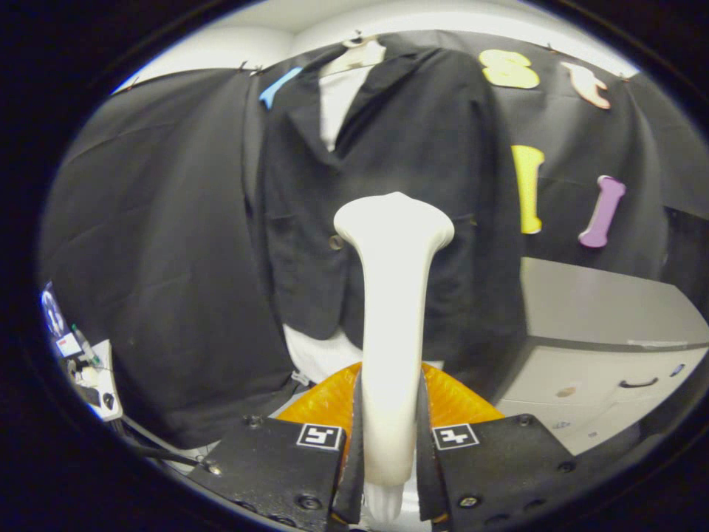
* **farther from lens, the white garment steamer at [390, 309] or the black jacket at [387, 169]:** black jacket
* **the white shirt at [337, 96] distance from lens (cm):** 29.4
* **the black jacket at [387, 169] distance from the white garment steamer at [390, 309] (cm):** 23.4
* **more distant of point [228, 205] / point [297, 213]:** point [228, 205]
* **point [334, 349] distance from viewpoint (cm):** 39.7
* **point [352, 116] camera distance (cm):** 27.4
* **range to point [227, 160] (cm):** 83.5
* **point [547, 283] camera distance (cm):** 30.4
